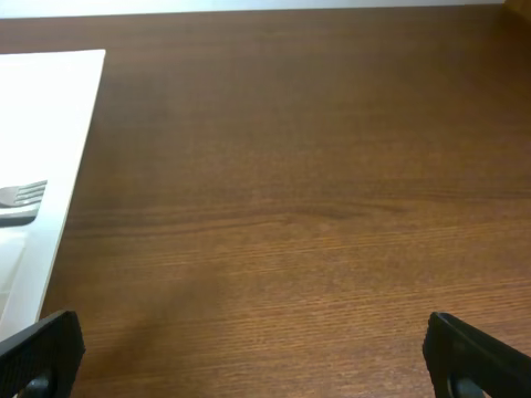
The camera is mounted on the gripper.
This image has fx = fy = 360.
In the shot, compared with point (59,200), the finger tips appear lower.
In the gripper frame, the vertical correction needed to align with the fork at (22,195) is 4.8 cm down.
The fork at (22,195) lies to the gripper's left.
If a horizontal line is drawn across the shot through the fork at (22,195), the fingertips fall below it.
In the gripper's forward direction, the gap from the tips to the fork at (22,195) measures 19.2 cm.
